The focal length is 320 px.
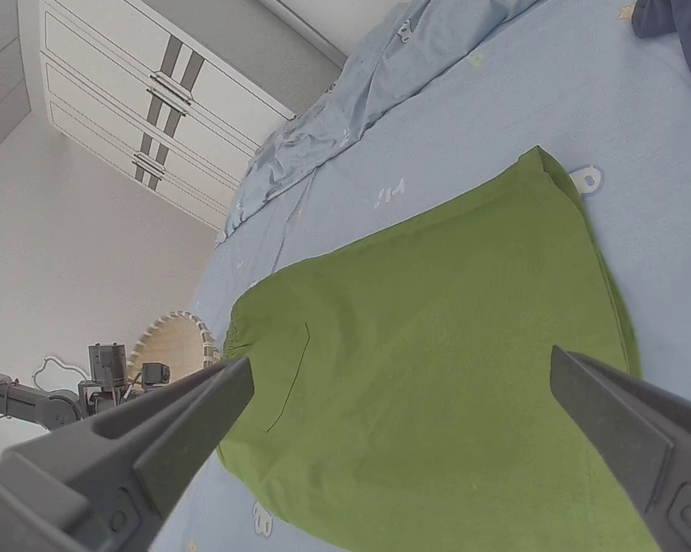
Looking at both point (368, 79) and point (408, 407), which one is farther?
point (368, 79)

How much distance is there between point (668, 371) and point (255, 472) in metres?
0.31

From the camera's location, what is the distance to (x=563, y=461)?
11.7 cm

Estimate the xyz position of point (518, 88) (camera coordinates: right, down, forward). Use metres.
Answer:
(0.175, -0.186, 0.260)

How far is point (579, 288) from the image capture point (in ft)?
0.50

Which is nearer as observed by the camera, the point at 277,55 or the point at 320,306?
the point at 320,306

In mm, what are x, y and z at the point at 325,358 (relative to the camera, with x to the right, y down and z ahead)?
(-20, 80, 318)

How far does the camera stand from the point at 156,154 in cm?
184.3

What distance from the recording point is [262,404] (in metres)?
0.35

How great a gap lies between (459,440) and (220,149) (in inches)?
71.85

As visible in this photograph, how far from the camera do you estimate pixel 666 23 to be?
0.12 m

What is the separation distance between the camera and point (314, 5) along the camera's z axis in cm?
120.9

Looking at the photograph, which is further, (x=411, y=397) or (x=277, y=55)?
(x=277, y=55)

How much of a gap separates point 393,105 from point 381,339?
0.42m

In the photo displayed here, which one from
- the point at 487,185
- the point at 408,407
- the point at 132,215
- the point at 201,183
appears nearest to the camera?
the point at 408,407

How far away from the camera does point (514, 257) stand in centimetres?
19.7

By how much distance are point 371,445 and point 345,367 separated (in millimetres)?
93

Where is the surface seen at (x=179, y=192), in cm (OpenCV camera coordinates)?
(-123.1, -55.7, 220.5)

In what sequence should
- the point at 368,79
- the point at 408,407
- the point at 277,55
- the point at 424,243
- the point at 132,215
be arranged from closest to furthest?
the point at 408,407, the point at 424,243, the point at 368,79, the point at 277,55, the point at 132,215

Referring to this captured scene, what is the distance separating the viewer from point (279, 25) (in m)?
1.30

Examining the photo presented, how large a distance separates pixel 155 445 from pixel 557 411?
0.516ft

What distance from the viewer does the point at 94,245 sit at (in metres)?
2.44

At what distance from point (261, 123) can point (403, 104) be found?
1.12 meters
